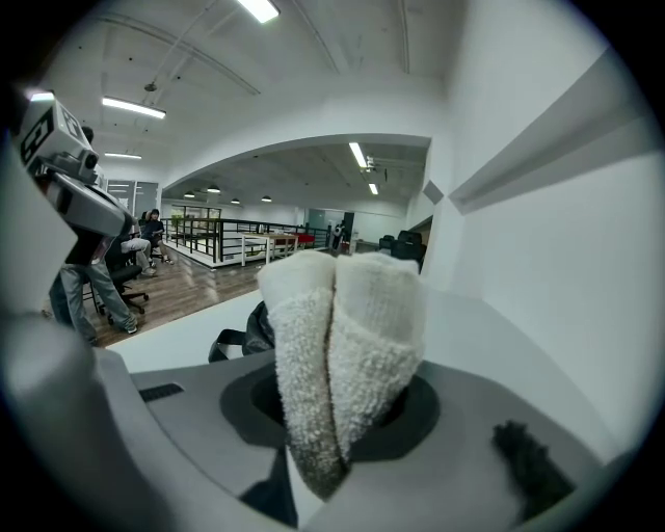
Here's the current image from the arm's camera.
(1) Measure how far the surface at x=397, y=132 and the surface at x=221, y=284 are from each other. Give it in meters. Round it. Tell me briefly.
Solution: 3.2 m
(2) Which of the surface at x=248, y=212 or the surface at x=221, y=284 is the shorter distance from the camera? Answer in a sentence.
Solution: The closer one is the surface at x=221, y=284.
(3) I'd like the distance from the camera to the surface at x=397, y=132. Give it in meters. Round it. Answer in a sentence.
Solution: It's roughly 1.3 m from the lens.
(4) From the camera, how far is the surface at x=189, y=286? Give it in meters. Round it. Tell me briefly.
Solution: Approximately 1.9 m.
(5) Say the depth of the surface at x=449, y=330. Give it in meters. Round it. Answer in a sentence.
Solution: The depth is 0.4 m.
